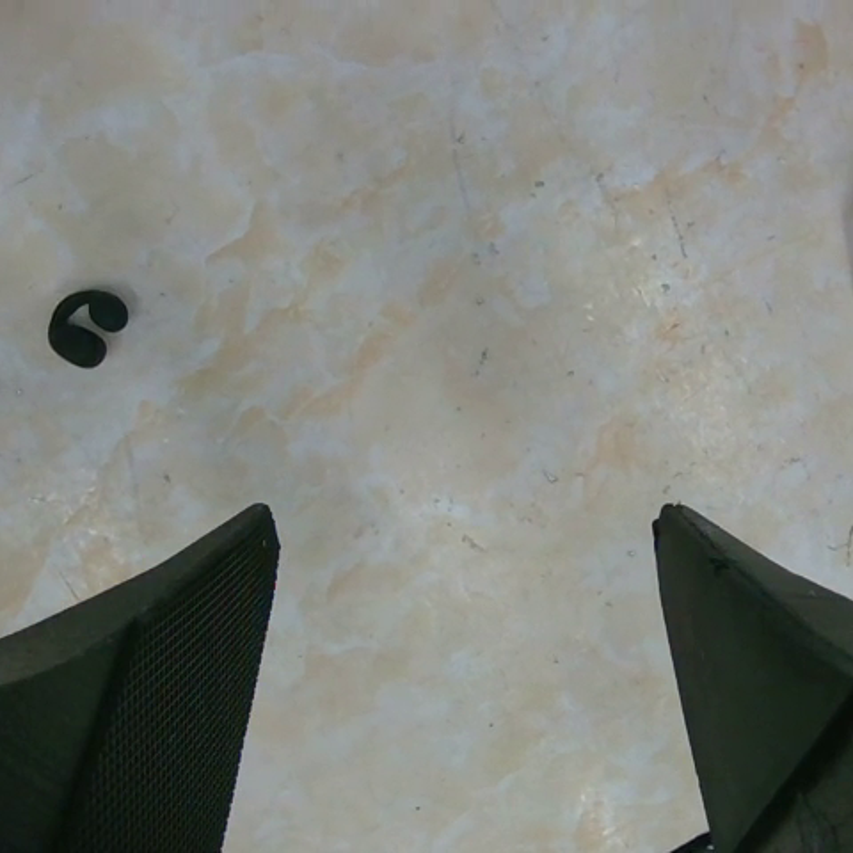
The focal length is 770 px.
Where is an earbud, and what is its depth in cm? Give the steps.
Position in the image: (75, 342)
Edge pixels: (63, 358), (107, 292)
Apparent span = sqrt((107 - 63)^2 + (358 - 292)^2) = 79 px
Real span ≈ 2.6 cm
Depth = focal length * real span / apparent span = 770 * 2.6 / 79 = 25.3 cm
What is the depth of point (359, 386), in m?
0.279
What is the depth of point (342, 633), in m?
0.294
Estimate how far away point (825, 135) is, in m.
0.286
